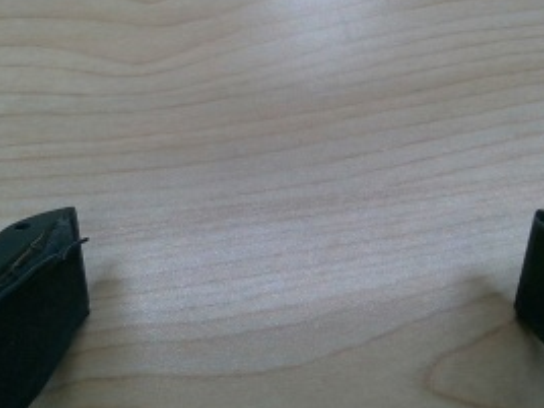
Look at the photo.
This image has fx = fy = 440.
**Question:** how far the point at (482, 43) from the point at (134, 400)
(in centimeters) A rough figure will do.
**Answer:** 14 cm.

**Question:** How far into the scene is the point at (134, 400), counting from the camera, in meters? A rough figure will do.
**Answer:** 0.10 m.

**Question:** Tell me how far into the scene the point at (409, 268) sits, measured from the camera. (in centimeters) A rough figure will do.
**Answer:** 11 cm.

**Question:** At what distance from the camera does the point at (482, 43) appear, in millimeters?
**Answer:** 143 mm.

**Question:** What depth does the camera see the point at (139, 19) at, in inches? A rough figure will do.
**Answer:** 6 in.

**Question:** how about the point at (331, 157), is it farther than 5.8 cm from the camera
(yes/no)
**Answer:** Yes.

